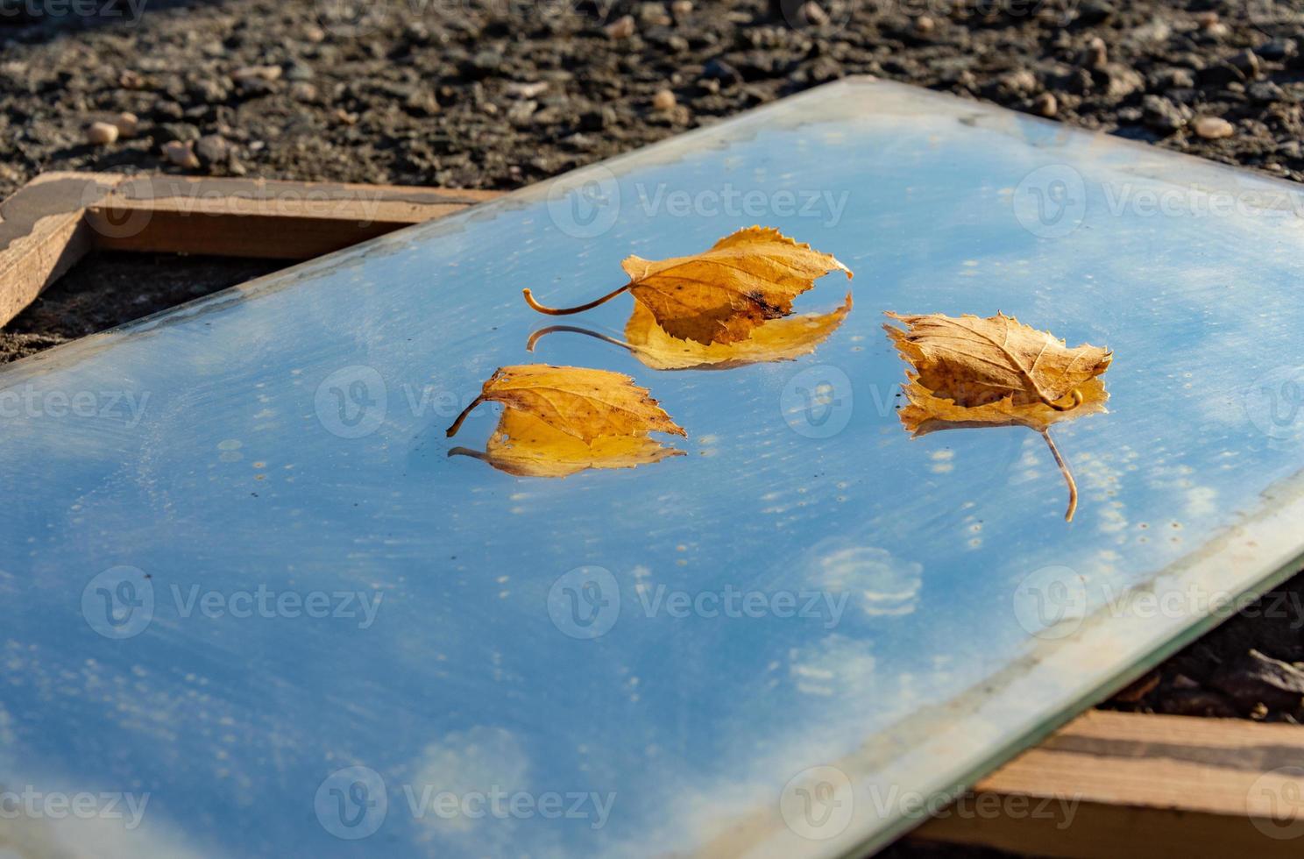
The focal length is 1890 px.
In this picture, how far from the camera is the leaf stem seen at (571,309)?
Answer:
48.9cm
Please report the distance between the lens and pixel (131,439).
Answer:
44.6cm
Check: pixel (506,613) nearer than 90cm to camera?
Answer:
yep
